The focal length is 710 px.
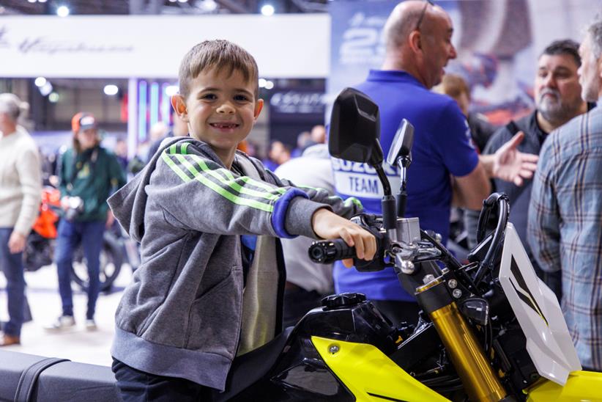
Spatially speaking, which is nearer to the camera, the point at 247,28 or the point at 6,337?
the point at 6,337

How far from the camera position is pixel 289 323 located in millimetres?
2846

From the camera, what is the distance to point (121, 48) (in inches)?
314

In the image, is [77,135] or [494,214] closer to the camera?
[494,214]

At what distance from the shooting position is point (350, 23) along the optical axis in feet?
23.9

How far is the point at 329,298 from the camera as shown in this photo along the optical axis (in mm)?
1492

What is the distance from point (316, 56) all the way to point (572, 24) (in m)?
2.57

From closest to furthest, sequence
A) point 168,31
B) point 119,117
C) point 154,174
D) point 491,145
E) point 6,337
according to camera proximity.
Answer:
point 154,174
point 491,145
point 6,337
point 168,31
point 119,117

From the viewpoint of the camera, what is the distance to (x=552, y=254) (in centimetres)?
283

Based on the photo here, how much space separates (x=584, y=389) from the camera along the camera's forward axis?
1371 mm

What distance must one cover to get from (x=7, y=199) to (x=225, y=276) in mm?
4330

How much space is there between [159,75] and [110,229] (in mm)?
2018

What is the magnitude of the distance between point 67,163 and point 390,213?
18.6 ft

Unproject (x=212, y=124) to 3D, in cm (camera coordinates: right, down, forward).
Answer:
(-21, -18, 165)

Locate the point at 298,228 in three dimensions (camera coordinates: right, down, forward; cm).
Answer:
(0, 5, 128)

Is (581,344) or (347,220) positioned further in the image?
(581,344)

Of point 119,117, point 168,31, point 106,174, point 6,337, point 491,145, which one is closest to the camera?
point 491,145

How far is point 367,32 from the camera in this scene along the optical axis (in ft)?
23.8

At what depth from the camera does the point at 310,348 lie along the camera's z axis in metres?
1.43

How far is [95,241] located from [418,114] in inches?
180

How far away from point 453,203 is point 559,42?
1.39 meters

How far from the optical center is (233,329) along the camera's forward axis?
156cm

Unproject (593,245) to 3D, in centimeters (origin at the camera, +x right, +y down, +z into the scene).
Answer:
(103, 16, 249)
